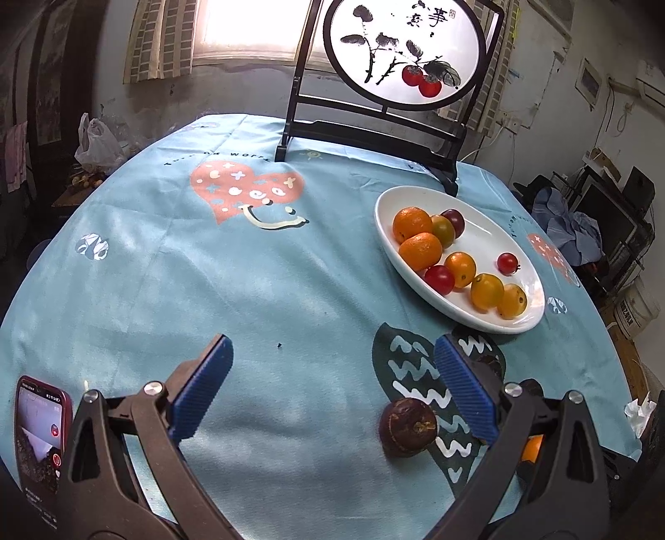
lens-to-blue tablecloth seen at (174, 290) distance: 18.2 cm
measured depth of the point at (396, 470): 12.5 cm
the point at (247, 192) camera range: 30.0 cm
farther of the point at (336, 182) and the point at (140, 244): the point at (336, 182)
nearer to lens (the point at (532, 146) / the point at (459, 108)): the point at (459, 108)
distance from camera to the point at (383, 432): 13.8 cm
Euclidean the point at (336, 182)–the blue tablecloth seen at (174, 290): 27.0 cm
